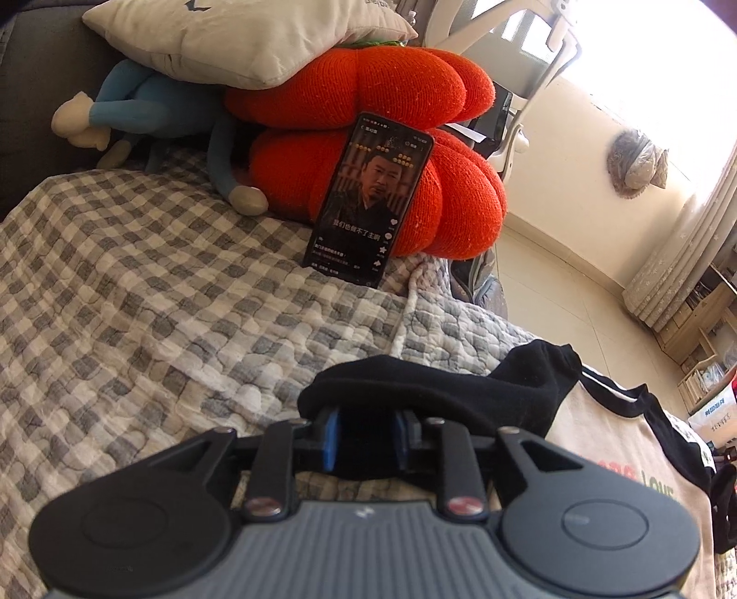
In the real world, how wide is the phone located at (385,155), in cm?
around 7.4 centimetres

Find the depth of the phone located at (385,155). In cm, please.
around 28.5 centimetres

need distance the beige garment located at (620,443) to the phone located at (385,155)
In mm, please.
around 367 millimetres

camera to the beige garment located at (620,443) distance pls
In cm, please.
around 26.4 centimetres

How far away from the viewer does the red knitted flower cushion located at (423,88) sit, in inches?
around 11.3 inches

